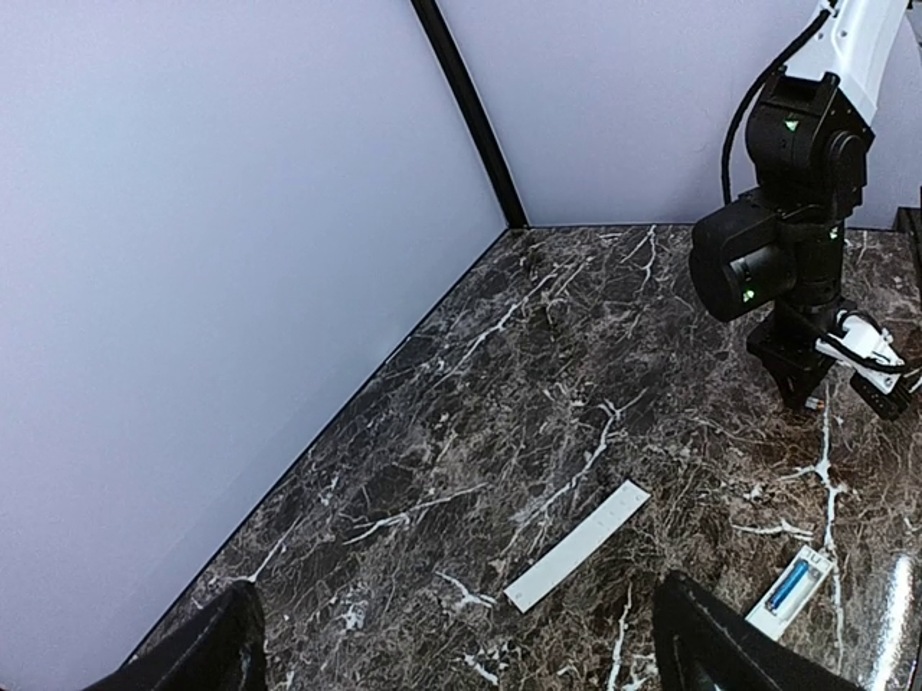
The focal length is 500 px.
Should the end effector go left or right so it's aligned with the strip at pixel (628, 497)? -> right
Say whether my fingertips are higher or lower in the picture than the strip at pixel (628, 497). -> lower
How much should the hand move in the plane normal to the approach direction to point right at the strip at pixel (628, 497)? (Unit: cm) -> 16 centimeters to the right / 20 centimeters down
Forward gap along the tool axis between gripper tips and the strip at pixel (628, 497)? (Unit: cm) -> 26 centimeters
